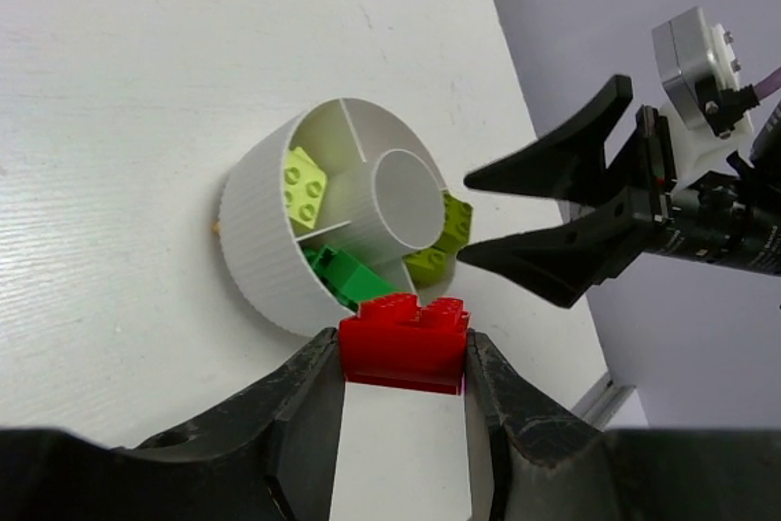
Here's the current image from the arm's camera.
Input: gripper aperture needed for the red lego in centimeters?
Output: about 3.2 centimeters
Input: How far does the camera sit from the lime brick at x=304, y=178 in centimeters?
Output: about 32.0 centimeters
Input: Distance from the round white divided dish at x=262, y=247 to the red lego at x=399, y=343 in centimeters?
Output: about 19.1 centimeters
